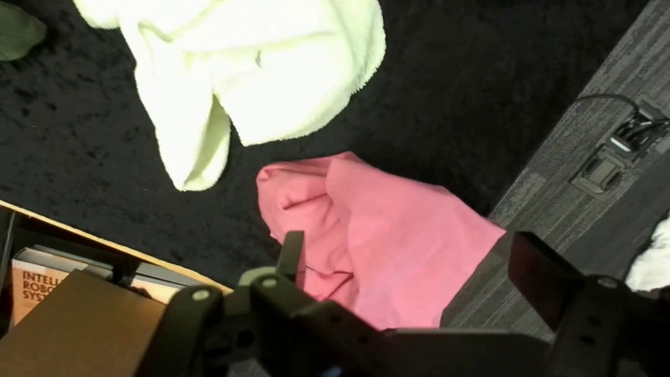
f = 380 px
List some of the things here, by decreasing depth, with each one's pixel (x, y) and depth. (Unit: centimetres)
floor power outlet: [622, 150], 125.5 cm
book: [37, 270], 82.8 cm
brown cardboard box: [89, 325], 71.9 cm
pink cloth: [393, 251], 29.0 cm
green cloth: [20, 31], 26.0 cm
white towel: [278, 70], 23.6 cm

